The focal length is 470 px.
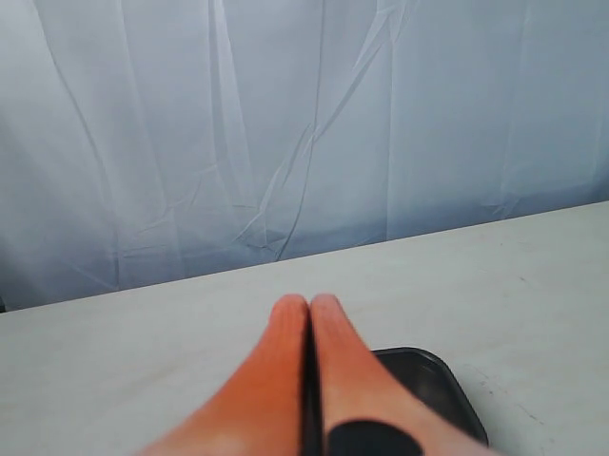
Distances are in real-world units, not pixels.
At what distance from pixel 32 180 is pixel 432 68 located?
65.1cm

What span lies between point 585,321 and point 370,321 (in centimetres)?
29.5

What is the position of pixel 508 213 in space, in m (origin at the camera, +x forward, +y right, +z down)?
(0.981, 0.428, 0.013)

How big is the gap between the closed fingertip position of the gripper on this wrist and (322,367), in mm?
32

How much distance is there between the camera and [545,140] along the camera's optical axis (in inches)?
35.69

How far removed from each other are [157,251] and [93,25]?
1.214 feet

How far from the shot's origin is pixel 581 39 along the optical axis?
0.82 metres

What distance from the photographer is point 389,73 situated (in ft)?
2.50

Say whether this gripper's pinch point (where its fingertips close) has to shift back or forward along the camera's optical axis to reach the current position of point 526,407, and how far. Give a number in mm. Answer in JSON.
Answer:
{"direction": "forward", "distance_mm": 412}

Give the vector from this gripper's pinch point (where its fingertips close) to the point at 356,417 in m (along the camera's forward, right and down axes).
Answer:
(-0.053, 0.006, -0.002)

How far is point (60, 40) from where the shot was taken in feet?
2.07

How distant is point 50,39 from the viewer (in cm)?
62.9

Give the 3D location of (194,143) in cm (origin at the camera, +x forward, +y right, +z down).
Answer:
(74.0, -17.1, -10.0)

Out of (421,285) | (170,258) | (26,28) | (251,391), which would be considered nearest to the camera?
(251,391)

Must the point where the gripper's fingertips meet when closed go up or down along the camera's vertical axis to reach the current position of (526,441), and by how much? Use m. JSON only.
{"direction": "down", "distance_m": 0.212}

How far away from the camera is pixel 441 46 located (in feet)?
2.50

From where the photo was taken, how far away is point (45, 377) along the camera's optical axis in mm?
595

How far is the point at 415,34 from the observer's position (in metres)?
0.74

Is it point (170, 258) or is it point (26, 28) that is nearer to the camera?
point (26, 28)

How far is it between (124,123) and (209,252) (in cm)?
26.8

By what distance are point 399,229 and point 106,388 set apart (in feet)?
1.91

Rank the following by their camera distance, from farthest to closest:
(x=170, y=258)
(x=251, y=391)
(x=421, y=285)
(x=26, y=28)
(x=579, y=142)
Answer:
1. (x=579, y=142)
2. (x=170, y=258)
3. (x=421, y=285)
4. (x=26, y=28)
5. (x=251, y=391)

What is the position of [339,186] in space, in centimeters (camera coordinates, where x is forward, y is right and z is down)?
(84.4, 6.5, -3.7)

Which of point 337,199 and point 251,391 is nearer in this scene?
point 251,391

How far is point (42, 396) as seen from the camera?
567mm

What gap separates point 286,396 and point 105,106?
0.70 m
